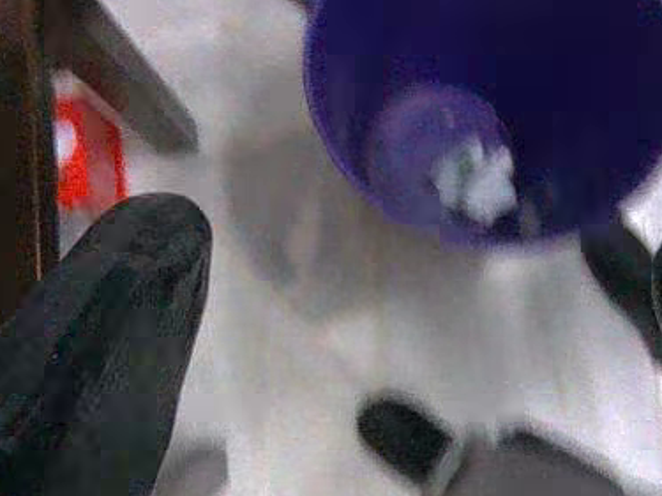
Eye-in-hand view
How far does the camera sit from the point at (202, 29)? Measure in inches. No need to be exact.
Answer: 31 in from the camera.
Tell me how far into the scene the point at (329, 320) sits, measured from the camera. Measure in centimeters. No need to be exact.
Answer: 75 cm.
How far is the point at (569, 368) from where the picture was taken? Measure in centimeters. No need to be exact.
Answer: Approximately 74 cm.
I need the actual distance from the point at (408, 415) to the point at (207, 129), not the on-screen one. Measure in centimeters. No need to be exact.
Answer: They're about 37 cm apart.
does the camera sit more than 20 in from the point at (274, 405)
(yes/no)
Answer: yes
